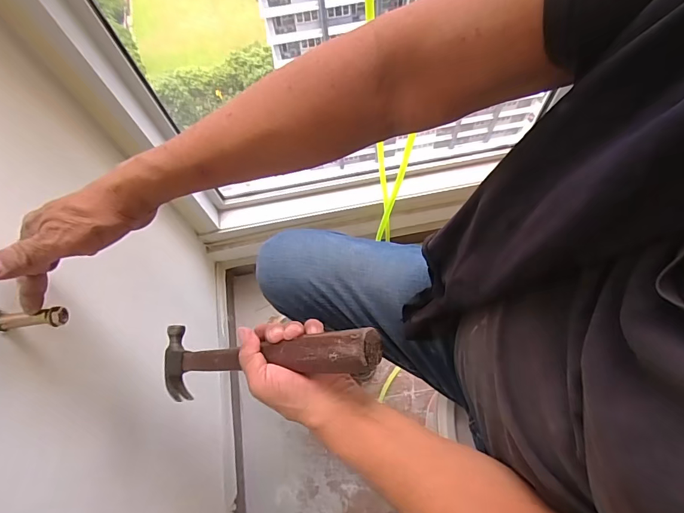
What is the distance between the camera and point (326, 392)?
1.248ft

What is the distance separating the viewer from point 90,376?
0.48 meters

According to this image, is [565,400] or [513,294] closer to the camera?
[565,400]

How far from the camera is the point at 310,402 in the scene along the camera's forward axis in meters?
0.37

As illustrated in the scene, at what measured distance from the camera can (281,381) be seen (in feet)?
1.24

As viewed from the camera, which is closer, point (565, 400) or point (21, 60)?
point (565, 400)

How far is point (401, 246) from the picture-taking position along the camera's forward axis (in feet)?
1.80

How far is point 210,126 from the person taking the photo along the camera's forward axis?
0.30 m

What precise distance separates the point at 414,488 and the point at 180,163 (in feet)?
1.07

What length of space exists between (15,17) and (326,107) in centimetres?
40.7

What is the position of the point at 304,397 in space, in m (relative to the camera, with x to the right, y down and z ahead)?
(-0.036, 0.135, 0.375)

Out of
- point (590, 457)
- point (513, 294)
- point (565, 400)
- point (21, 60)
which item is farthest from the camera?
point (21, 60)

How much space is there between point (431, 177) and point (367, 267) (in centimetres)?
47.4

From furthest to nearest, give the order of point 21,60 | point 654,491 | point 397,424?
point 21,60 → point 397,424 → point 654,491

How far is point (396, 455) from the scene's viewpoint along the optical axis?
0.34 meters

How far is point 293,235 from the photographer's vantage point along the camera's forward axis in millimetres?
552

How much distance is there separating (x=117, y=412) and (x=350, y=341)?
1.192ft

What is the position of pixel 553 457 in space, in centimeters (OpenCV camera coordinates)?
(15.7, 14.9, 28.4)

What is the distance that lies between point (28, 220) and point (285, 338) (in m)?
0.24

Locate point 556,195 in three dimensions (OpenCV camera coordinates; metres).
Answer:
(0.136, -0.039, 0.243)

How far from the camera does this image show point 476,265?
34.2 centimetres

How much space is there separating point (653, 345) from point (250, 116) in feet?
0.96

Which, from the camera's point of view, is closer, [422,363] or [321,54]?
[321,54]
